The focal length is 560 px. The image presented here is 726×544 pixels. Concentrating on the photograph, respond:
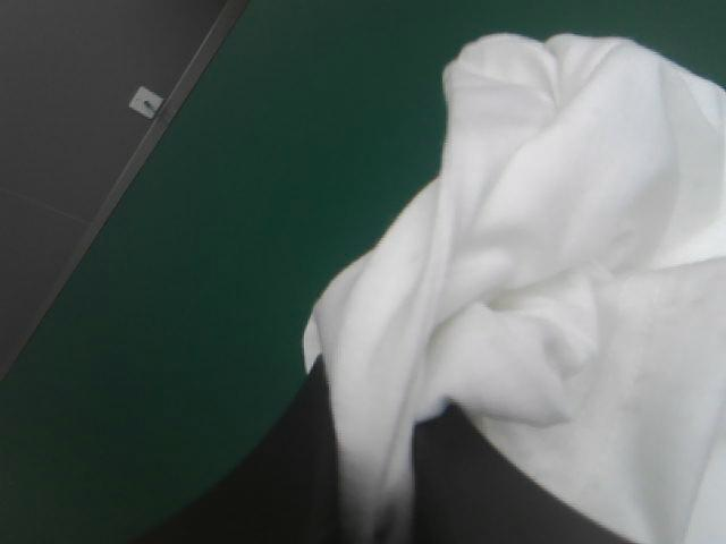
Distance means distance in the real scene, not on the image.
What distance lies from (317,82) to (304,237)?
0.450 feet

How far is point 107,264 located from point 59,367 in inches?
3.81

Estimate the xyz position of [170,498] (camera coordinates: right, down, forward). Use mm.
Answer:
(-122, 161, 360)

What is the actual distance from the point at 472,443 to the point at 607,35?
11.66 inches

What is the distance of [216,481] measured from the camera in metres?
0.34

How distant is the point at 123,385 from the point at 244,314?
0.13 metres

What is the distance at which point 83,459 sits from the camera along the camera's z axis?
0.42 metres

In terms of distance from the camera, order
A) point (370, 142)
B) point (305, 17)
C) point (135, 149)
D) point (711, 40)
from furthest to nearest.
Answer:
point (135, 149) > point (305, 17) > point (370, 142) > point (711, 40)

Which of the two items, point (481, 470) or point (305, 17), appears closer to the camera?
point (481, 470)

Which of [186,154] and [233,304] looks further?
[186,154]

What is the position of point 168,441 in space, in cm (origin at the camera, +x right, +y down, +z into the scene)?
(-13.0, 13.2, 38.0)

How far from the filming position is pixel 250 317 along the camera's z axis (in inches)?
15.09

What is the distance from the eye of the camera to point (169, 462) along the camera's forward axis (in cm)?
37.2

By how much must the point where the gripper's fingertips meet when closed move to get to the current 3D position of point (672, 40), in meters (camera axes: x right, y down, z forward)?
(0.159, -0.139, 0.171)

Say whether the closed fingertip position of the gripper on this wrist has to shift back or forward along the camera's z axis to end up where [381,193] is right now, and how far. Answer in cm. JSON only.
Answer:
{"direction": "forward", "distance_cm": 23.7}

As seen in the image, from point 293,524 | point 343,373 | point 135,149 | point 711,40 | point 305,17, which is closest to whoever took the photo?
point 293,524

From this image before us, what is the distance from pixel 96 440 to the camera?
0.42m

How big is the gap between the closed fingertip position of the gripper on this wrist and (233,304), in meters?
0.29

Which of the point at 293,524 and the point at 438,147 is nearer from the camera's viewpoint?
the point at 293,524

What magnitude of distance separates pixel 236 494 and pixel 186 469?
327mm

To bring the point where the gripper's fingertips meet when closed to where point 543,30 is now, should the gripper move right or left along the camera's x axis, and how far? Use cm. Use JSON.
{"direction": "right", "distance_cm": 10.7}

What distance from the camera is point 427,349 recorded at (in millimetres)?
100

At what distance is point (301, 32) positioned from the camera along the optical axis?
48.3cm

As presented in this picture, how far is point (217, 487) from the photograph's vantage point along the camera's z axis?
7.2 cm

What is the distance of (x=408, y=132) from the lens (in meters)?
0.37

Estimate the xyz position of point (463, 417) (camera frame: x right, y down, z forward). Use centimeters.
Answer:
(1.6, 2.8, 9.1)

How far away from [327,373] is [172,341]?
1.135ft
